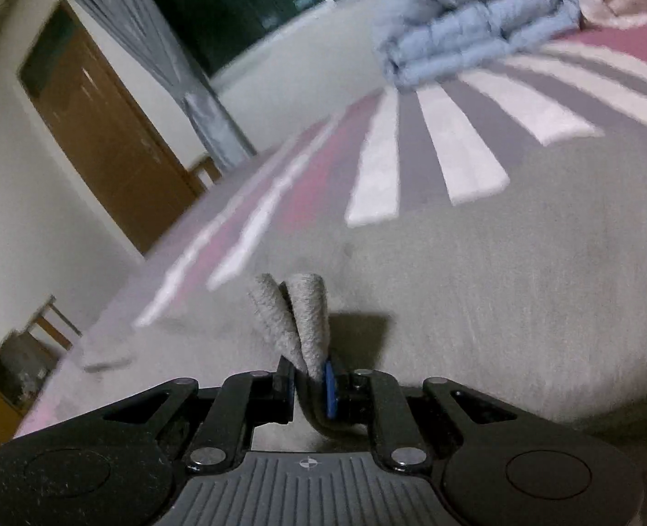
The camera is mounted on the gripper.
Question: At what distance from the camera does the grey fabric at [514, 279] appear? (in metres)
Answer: 0.153 m.

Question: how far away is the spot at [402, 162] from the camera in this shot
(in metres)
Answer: 0.368 m.

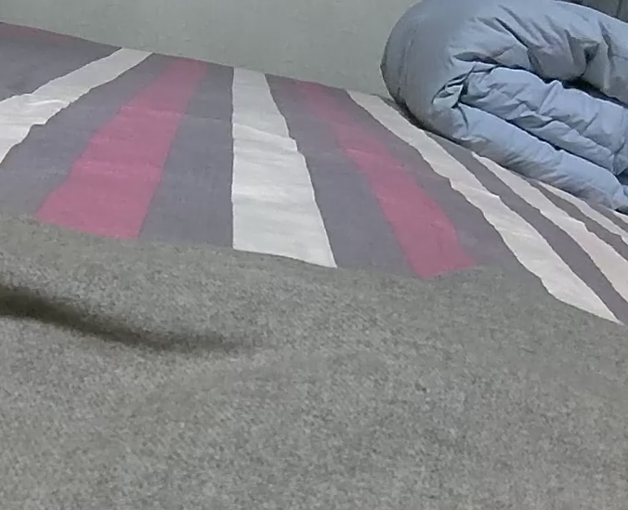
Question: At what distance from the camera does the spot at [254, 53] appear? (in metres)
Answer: 1.743 m.

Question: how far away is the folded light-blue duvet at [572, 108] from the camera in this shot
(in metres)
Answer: 0.937 m.

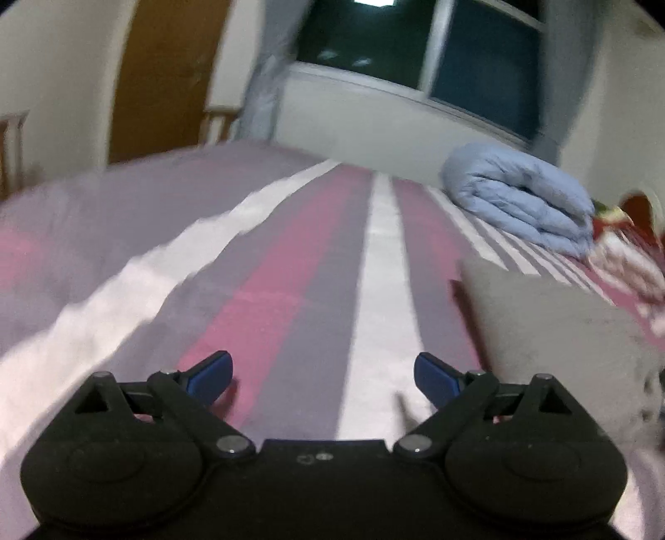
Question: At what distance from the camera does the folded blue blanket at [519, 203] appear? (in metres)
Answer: 0.831 m.

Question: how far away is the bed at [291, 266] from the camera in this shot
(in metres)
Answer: 0.324 m.

